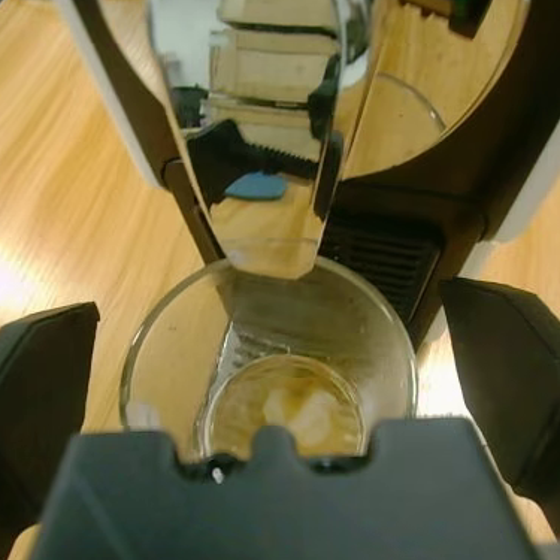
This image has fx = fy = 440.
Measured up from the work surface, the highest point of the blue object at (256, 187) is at 15.7cm.
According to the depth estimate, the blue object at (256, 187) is 7.1cm from the camera.
